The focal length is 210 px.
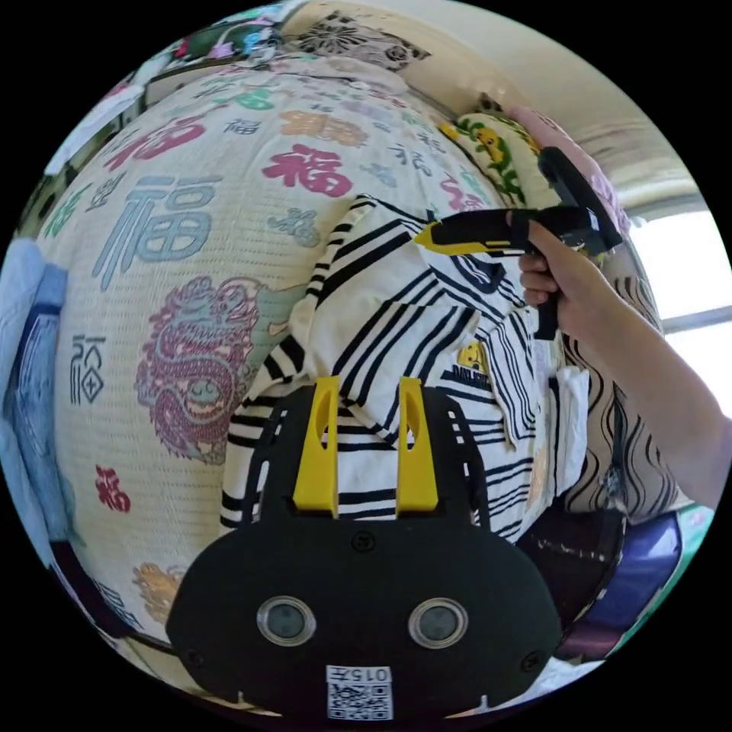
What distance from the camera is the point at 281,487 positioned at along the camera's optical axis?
0.064 metres

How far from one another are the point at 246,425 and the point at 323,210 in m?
0.240

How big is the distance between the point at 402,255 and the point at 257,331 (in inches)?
7.35

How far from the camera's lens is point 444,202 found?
31.9 cm

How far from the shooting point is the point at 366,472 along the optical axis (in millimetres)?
192

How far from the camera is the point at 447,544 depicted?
44 mm

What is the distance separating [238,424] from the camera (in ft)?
0.473

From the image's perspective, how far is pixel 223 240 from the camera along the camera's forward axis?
0.151 m

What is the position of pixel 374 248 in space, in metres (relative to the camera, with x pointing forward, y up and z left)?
(0.217, 0.140, -0.005)

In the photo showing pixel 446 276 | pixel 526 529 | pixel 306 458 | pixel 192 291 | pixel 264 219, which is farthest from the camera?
pixel 526 529

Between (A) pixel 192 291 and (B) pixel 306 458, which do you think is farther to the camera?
(A) pixel 192 291

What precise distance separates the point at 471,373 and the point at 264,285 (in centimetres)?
26.9

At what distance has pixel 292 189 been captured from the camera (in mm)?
185

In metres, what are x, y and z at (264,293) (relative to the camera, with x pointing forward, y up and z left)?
(0.167, 0.070, 0.093)

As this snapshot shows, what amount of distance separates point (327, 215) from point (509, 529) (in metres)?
0.634

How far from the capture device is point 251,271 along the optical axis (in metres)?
0.163

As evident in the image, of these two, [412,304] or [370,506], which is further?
[412,304]

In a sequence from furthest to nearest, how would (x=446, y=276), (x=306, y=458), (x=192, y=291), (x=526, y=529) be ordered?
1. (x=526, y=529)
2. (x=446, y=276)
3. (x=192, y=291)
4. (x=306, y=458)

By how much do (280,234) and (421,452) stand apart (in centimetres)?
22.5

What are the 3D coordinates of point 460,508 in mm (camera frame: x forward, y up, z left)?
(57, -44, -29)

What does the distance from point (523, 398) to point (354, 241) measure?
39.6 cm

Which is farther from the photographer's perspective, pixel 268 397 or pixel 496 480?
pixel 496 480

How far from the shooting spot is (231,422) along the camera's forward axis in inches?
5.63
